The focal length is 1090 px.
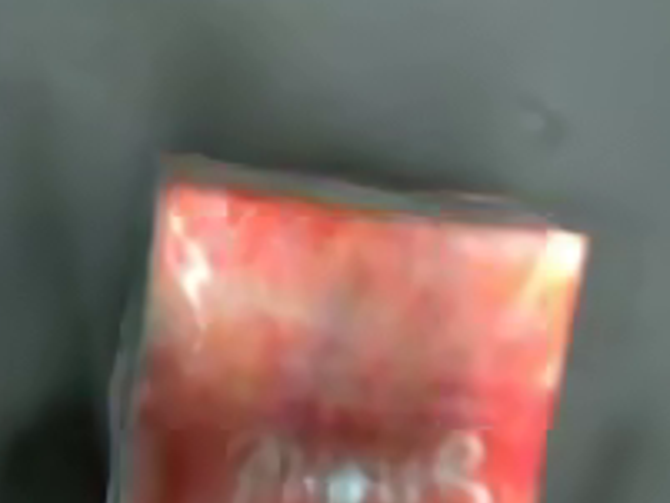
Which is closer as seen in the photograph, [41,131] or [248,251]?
[248,251]

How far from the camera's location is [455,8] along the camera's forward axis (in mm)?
151

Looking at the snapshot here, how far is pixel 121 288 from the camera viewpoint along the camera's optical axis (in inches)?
6.05

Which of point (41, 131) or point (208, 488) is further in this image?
point (41, 131)

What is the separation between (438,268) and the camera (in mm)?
115

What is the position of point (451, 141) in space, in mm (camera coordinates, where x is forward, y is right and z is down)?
(155, 17, -16)

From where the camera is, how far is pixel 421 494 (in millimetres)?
119

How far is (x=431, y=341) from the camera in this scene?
0.116m

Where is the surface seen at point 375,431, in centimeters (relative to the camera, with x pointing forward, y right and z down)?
(11.7, 0.5, 1.9)

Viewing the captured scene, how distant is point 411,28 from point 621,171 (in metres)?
0.039

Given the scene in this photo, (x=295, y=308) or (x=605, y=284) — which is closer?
(x=295, y=308)

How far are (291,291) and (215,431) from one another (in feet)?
0.055

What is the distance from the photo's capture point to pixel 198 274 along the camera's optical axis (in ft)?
0.375

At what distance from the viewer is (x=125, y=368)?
15.5cm

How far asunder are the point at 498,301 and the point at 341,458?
2.4cm

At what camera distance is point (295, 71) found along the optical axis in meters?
0.150

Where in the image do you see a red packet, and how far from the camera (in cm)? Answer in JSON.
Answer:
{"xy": [325, 478], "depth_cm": 11.8}
